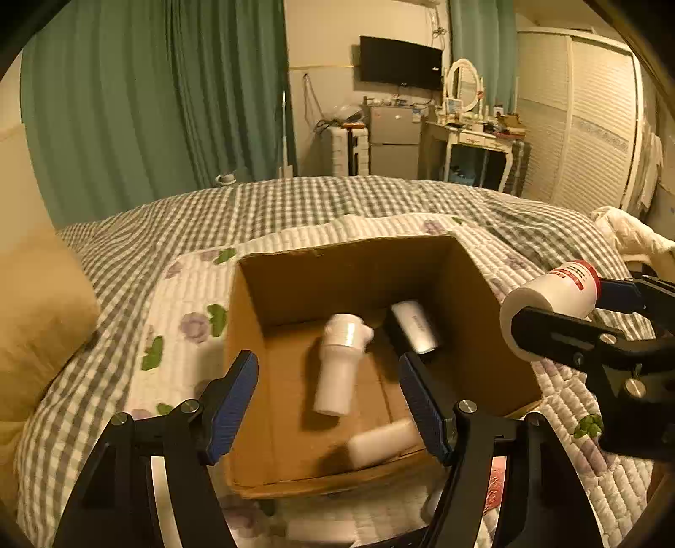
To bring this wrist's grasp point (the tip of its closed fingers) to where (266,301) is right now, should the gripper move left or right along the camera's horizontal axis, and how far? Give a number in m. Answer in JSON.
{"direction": "left", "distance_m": 0.062}

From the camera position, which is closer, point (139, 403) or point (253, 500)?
point (253, 500)

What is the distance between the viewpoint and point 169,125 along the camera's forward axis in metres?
1.409

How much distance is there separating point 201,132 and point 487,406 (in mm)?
2447

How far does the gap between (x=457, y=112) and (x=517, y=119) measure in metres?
0.658

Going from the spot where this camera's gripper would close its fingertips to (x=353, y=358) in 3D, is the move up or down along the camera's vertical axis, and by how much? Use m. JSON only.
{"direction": "down", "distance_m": 0.031}

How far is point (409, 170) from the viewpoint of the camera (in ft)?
6.118

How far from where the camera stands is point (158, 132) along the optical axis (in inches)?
49.69

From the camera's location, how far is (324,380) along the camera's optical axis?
0.229 metres

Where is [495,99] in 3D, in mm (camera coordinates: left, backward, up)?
(-1646, -1606, 1849)

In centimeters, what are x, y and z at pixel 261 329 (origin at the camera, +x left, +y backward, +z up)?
(7.2, -27.6, -4.5)

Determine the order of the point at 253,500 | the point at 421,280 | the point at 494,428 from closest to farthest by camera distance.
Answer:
the point at 494,428 < the point at 253,500 < the point at 421,280

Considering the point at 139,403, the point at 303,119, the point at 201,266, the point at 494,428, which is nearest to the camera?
the point at 494,428

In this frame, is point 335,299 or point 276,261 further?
point 335,299

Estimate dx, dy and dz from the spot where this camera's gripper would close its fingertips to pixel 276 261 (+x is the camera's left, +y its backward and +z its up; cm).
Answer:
(4.5, -9.8, 5.9)

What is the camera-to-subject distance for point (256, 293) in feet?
0.821

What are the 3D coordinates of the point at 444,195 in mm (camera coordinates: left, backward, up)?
(-263, -513, 208)

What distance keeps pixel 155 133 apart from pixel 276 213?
1587 millimetres

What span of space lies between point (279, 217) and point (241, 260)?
0.823 feet

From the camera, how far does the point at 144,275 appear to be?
0.997 feet

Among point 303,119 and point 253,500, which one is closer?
point 253,500

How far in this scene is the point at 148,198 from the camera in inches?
47.78

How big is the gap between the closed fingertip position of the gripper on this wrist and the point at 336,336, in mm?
116

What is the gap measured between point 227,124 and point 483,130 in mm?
2204

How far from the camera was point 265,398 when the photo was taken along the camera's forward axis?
0.228 metres

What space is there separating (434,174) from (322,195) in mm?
1974

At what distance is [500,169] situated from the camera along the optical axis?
1844mm
